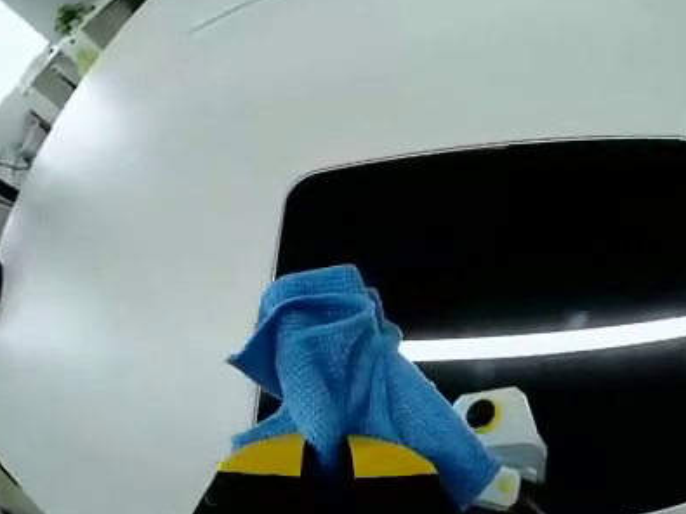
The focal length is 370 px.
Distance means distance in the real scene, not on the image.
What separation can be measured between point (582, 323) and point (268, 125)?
210mm

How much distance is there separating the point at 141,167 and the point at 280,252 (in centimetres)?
19.2

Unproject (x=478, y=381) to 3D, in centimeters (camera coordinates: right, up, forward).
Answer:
(5.0, -4.4, 12.0)

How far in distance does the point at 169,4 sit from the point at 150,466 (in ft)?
2.742

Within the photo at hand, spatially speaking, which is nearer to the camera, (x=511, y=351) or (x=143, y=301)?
(x=511, y=351)

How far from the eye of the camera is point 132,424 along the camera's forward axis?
0.171 meters

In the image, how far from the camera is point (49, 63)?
289.5cm

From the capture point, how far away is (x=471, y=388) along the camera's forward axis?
4.72 inches

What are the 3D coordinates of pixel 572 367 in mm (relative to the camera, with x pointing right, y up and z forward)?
(83, -38, 108)

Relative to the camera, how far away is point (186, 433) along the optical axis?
15.7 centimetres

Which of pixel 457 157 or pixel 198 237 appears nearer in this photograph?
pixel 457 157

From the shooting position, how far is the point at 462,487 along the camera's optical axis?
9.2 cm

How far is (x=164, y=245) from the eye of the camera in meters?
0.219

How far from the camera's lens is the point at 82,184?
1.094 ft

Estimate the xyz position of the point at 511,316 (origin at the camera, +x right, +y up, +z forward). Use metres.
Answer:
(0.063, -0.021, 0.125)

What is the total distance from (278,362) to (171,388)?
0.346 feet

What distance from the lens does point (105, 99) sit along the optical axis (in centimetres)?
44.7

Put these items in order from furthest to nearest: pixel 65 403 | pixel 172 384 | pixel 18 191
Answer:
pixel 18 191 > pixel 65 403 > pixel 172 384

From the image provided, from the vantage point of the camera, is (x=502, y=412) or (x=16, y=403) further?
(x=16, y=403)

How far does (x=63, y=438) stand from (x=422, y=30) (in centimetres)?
39.9

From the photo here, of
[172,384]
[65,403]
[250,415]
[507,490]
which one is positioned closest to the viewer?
[507,490]

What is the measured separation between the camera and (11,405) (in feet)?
0.793

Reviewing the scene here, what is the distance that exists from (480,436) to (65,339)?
11.87 inches
